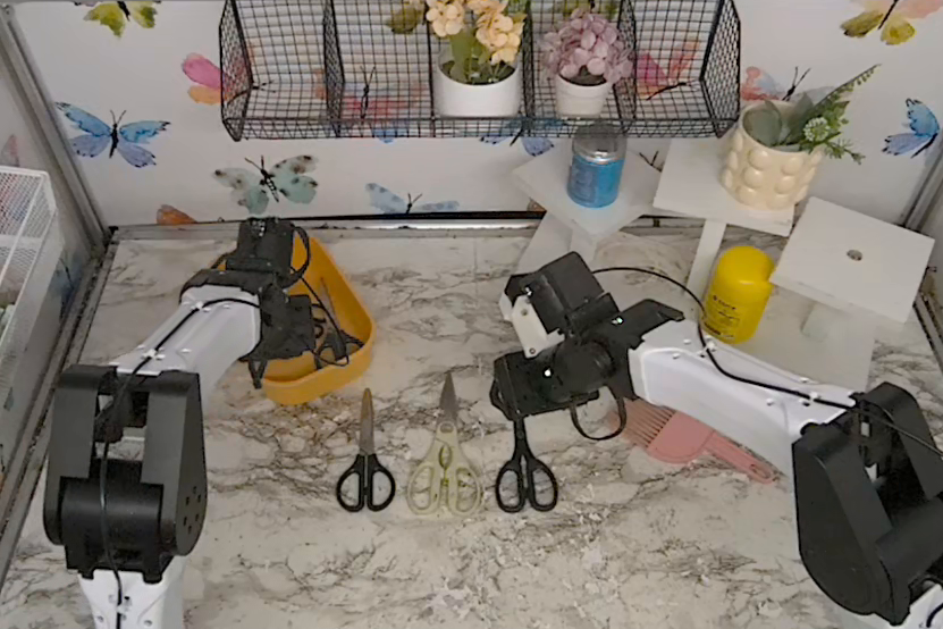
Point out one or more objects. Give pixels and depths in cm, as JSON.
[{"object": "all-black scissors", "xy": [521, 481], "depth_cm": 98.3}, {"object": "cream kitchen scissors", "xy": [446, 475], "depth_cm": 98.3}, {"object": "black handled scissors", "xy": [369, 480], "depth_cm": 98.3}, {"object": "yellow jar", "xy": [737, 304], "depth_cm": 103.7}, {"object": "white pot beige flowers", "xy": [479, 13], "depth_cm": 82.1}, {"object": "white pot purple flowers", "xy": [587, 55], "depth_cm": 89.8}]
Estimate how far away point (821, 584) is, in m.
0.579
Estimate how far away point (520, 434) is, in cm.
102.4
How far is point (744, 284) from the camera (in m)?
1.020
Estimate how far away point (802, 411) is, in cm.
57.3
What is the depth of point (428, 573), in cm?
91.8
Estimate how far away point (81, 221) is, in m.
1.220
